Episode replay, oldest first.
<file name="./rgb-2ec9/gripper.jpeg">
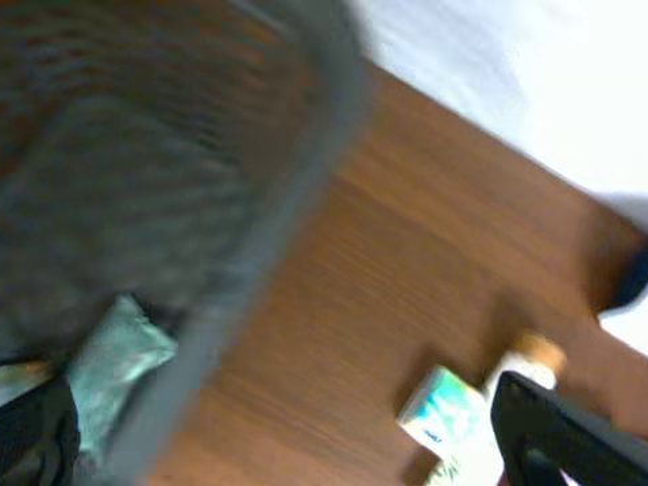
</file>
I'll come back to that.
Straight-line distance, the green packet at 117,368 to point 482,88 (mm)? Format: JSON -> {"answer_mm": 476}
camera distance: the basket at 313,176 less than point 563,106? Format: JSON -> {"answer": true}
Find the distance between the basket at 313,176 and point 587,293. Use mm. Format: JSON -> {"answer_mm": 471}
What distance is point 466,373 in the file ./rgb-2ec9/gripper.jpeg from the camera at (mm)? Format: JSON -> {"answer_mm": 493}
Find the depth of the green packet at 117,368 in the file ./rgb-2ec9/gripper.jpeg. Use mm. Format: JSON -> {"answer_mm": 348}
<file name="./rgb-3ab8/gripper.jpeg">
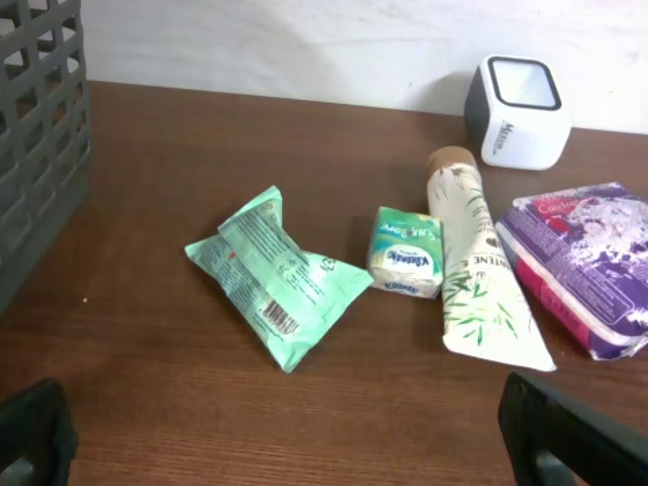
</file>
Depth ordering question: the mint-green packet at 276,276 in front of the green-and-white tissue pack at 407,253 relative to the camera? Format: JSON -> {"answer": true}
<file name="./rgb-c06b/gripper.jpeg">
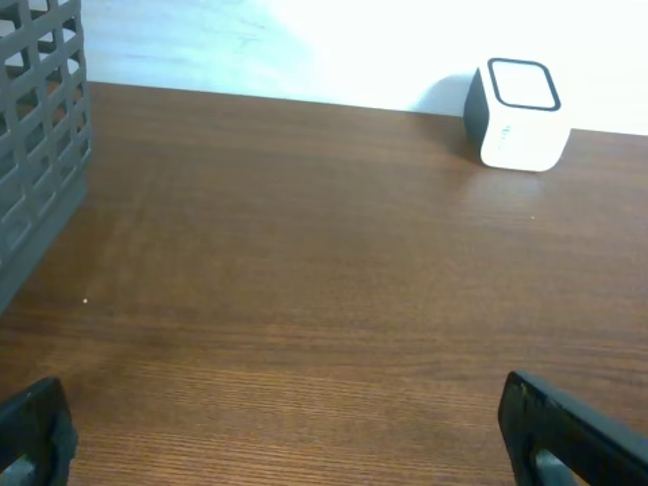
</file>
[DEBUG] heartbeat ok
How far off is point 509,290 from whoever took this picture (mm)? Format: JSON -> {"answer_mm": 359}
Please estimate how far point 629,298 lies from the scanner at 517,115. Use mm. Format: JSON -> {"answer_mm": 218}
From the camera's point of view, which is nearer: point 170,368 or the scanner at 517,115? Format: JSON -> {"answer": "point 170,368"}
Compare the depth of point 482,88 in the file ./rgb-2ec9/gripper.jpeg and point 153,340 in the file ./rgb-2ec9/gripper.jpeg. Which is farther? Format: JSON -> {"answer": "point 482,88 in the file ./rgb-2ec9/gripper.jpeg"}
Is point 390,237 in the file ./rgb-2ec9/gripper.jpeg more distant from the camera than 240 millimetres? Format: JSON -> {"answer": true}
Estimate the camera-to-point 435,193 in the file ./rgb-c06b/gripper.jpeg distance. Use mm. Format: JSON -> {"answer_mm": 459}
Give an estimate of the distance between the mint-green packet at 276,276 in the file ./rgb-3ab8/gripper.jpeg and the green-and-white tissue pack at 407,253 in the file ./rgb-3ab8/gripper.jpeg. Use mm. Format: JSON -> {"answer_mm": 106}
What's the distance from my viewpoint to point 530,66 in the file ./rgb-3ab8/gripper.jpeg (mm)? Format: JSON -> {"answer_mm": 536}
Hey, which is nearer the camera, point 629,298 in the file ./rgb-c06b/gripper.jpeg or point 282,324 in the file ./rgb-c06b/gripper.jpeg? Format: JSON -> {"answer": "point 282,324 in the file ./rgb-c06b/gripper.jpeg"}
